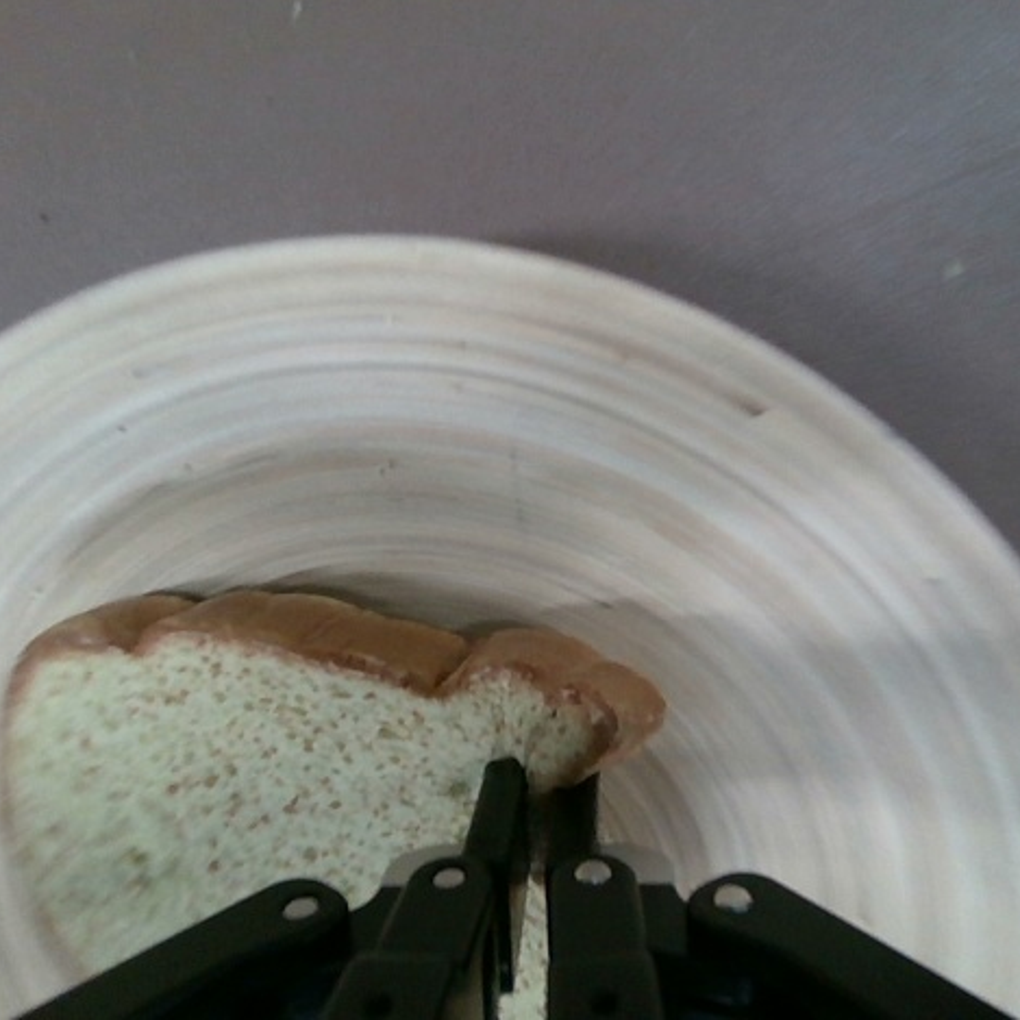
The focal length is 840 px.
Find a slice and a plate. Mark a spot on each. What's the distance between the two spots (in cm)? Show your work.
Slice: pixel (242, 749), depth ≈ 16.6 cm
Plate: pixel (810, 542), depth ≈ 16.5 cm
Difference across the image ≈ 11.9 cm
Depth difference = 16.6 − 16.5 = 0.1 cm
Distance = √(difference across the image² + depth difference²) = √(11.9² + 0.1²) = 11.9 cm
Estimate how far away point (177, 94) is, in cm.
17.5
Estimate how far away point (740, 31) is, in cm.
16.0
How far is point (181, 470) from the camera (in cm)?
17.4
